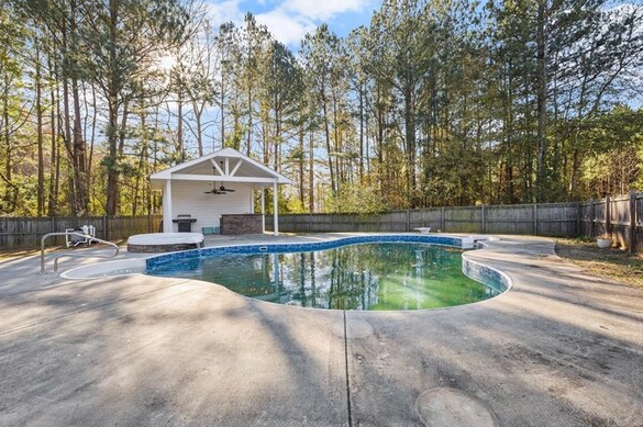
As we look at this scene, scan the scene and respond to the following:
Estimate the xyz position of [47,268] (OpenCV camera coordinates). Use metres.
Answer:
(-5.49, 1.10, 6.18)

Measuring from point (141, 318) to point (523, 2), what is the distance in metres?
17.5

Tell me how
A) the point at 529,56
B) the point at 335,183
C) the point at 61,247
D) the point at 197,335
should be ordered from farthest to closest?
the point at 335,183
the point at 529,56
the point at 61,247
the point at 197,335

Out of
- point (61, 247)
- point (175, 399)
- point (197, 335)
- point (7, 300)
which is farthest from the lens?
point (61, 247)

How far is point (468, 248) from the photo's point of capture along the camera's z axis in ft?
31.9

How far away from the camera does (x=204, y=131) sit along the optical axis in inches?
717

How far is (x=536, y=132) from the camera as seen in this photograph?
1377 cm

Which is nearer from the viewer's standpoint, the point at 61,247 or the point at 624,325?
the point at 624,325

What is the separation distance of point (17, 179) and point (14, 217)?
553 cm

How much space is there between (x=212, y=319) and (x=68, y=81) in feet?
49.2

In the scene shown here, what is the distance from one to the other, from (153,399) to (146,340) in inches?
38.5

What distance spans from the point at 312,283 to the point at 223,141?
15.1 metres

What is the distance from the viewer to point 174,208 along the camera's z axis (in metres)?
14.1

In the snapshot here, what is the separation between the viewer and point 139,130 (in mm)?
14270

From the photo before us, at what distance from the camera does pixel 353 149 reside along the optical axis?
69.9 feet

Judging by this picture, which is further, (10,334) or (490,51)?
(490,51)

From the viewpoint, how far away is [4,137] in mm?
13856

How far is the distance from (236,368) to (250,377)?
17 centimetres

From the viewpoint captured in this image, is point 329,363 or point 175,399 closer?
point 175,399

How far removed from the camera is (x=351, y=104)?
1883 centimetres

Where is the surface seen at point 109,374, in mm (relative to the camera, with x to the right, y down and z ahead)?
(-1477, 1127, 2133)

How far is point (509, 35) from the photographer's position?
13.1 meters

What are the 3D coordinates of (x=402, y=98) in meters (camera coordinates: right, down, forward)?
(4.47, -6.31, 16.34)
